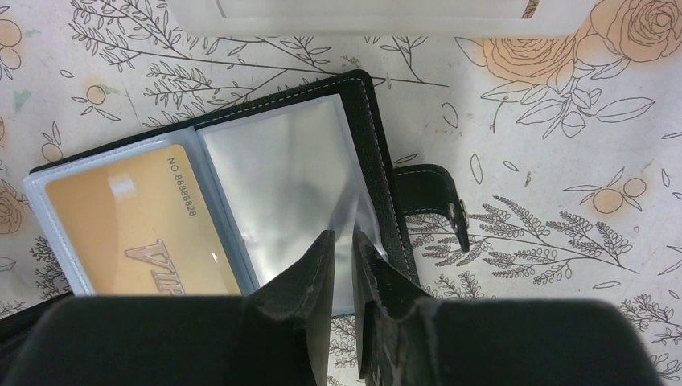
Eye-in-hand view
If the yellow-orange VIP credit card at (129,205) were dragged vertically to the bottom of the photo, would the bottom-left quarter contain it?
Yes.
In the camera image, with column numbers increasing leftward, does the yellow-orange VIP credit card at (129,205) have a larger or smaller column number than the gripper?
Larger.
